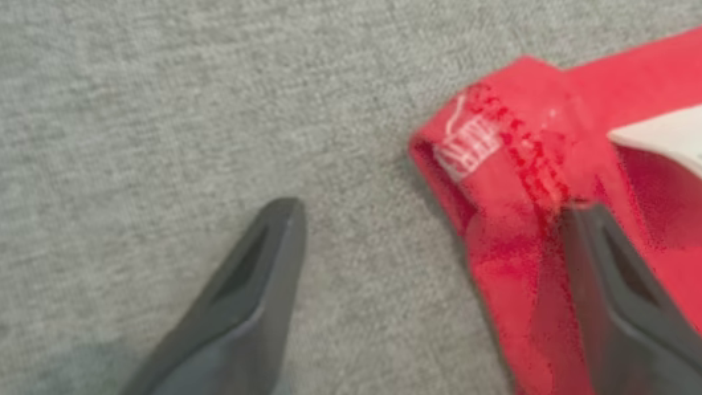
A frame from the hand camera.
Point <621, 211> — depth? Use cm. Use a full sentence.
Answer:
Measured from the camera, point <621, 211> is 10.3 centimetres away.
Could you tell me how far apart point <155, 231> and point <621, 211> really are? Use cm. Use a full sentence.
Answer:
The real-world distance between point <155, 231> and point <621, 211> is approximately 7.3 centimetres.
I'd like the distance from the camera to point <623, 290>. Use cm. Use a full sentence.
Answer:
Point <623, 290> lies at roughly 8.0 centimetres from the camera.
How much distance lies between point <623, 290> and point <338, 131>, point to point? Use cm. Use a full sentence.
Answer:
The direct distance between point <623, 290> and point <338, 131> works out to 4.9 centimetres.
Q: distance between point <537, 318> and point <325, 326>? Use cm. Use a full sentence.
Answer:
As the crow flies, point <537, 318> to point <325, 326> is 3.3 centimetres.
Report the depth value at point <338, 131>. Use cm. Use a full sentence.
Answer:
The estimated depth of point <338, 131> from the camera is 10.3 centimetres.
